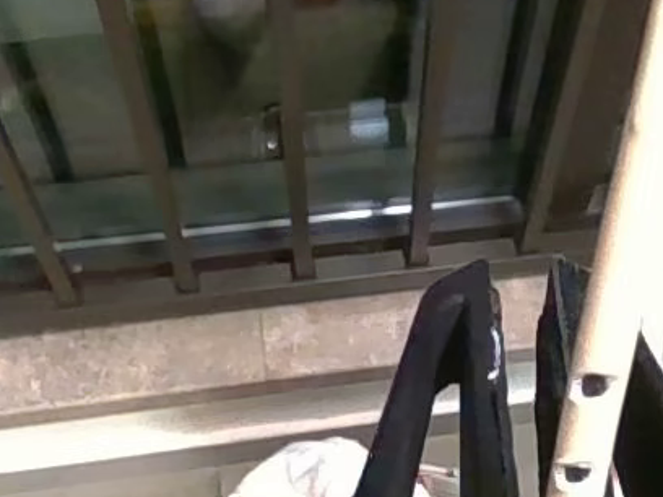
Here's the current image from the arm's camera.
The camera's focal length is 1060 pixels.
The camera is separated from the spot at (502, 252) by 1.2 m.
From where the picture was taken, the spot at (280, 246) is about 1.2 m away.
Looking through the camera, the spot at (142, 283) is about 1.2 m away.
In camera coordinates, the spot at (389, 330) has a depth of 1.2 m.
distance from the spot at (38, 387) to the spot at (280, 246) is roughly 0.3 m
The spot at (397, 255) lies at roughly 1.2 m from the camera.
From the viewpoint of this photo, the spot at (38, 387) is 1.2 m away.
